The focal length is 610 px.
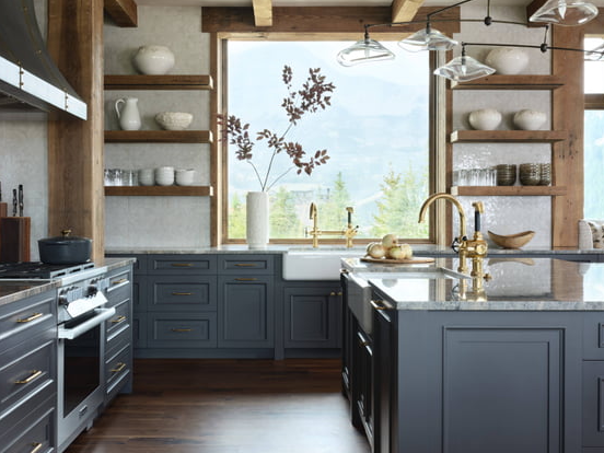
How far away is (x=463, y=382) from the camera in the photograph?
6.42ft

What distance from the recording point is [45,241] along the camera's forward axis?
305cm

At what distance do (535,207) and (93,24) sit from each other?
3852 mm

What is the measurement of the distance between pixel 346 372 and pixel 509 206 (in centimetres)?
252

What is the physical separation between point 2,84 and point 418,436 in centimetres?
217

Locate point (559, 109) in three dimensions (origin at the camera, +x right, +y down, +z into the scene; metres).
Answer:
(2.22, -1.00, 5.28)

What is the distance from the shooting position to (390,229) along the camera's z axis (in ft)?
18.2

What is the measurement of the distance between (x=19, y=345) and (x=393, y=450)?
1438 mm

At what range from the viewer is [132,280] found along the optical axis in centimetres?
438

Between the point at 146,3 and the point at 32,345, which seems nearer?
the point at 32,345

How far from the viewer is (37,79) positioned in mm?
2849

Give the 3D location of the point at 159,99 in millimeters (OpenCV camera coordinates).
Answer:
(-1226, -1094, 5156)

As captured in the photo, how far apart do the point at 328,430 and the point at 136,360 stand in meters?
2.05

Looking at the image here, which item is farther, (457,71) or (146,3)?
(146,3)

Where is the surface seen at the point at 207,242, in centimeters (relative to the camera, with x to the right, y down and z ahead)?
(-82, 14, 520)

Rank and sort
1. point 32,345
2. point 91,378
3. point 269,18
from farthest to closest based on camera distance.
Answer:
1. point 269,18
2. point 91,378
3. point 32,345

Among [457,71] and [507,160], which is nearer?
[457,71]

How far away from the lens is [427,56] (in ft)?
18.3

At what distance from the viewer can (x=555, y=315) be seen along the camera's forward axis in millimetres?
1961

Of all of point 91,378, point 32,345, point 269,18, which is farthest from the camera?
point 269,18

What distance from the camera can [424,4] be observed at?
17.0ft

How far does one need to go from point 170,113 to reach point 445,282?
3224mm

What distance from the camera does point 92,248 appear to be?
3.68 meters
